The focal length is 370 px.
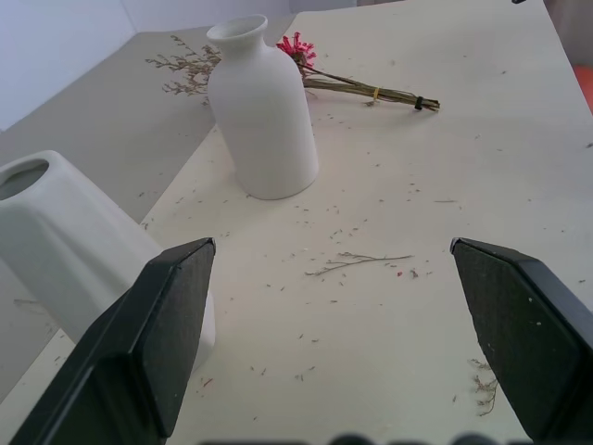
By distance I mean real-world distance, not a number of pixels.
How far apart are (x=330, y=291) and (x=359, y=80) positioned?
0.312 metres

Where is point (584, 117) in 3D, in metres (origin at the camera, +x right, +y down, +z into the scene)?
(0.259, -0.097, 0.322)

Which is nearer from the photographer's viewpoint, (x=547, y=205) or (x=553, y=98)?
(x=547, y=205)

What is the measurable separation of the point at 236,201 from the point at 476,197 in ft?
0.660

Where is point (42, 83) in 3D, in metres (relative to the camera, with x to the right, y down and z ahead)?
(-0.441, -0.246, 0.629)

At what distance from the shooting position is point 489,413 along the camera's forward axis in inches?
7.09

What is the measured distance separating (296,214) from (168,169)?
17.4 cm

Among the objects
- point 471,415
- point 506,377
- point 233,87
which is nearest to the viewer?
point 506,377

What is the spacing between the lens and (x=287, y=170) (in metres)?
0.305

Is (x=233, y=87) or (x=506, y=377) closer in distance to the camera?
(x=506, y=377)

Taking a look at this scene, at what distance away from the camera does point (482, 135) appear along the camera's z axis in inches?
13.04

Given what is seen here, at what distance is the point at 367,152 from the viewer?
0.348 m

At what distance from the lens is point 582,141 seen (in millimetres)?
300

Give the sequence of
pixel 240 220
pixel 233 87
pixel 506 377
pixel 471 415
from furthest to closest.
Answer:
1. pixel 240 220
2. pixel 233 87
3. pixel 471 415
4. pixel 506 377

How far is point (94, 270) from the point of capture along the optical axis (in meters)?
0.160

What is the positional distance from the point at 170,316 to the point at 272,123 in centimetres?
22.3

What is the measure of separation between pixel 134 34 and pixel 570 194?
890mm

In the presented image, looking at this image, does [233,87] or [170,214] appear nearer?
[233,87]

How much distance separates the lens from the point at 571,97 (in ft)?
1.134

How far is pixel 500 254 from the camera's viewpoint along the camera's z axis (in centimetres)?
7.9

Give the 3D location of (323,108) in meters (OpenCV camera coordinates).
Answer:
(0.033, -0.136, 0.425)

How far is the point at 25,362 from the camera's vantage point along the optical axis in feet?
0.843

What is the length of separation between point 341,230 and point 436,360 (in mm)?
117
